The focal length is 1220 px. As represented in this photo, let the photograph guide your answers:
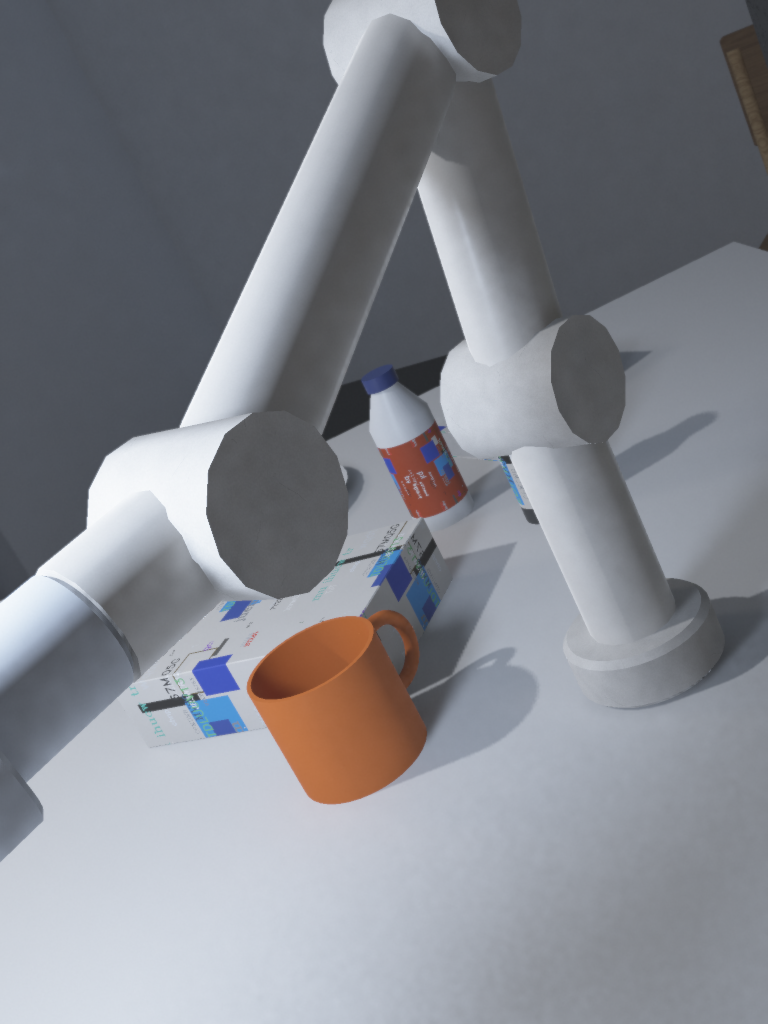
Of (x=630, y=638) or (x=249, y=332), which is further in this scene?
(x=630, y=638)

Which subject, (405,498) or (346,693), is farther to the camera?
(405,498)

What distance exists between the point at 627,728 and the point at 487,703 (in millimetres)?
117

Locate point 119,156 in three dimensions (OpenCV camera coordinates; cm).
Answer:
(-102.5, -137.7, 474.6)

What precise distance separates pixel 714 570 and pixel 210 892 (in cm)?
38.6

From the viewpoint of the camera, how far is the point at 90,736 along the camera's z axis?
102.9 cm

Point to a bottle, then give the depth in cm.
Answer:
(415, 452), 105.8 cm

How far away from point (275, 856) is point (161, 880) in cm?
8.6

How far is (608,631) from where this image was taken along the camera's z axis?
28.35 inches

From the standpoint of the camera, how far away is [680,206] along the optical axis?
12.850 ft

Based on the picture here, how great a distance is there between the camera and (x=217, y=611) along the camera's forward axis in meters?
0.981

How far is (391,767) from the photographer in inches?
30.10

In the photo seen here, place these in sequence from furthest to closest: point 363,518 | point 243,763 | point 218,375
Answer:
1. point 363,518
2. point 243,763
3. point 218,375

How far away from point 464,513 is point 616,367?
418mm

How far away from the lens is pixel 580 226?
13.462ft

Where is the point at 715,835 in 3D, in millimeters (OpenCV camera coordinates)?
(162, 158, 599)

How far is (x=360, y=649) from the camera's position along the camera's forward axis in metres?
0.816

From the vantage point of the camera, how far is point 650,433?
106.8cm
